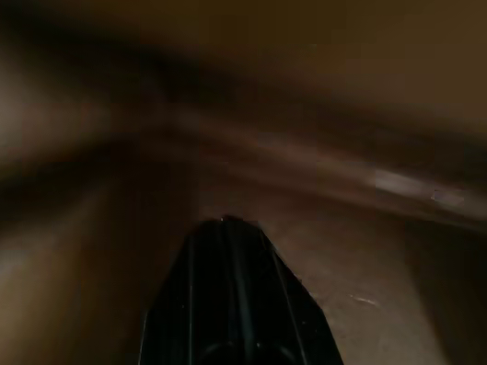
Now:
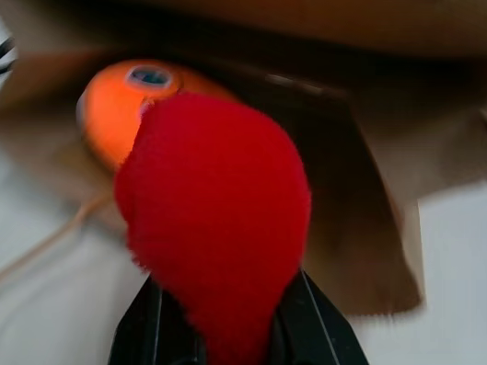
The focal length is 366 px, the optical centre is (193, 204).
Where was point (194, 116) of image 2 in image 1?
moved
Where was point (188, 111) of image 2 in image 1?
moved
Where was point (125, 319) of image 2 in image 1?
on the gripper
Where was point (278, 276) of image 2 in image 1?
on the gripper
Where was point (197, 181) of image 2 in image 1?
moved
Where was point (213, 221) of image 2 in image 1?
moved
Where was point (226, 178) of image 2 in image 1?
moved
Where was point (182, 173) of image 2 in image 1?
moved
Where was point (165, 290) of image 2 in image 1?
on the gripper
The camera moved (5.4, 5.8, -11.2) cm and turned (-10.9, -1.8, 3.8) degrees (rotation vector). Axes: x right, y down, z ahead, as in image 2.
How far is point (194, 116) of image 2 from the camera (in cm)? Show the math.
In image 1: it moved, so can't triangulate
Estimated depth ~ 6.8 cm
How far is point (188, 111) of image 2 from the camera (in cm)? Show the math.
In image 1: it moved, so can't triangulate
Estimated depth ~ 6.9 cm
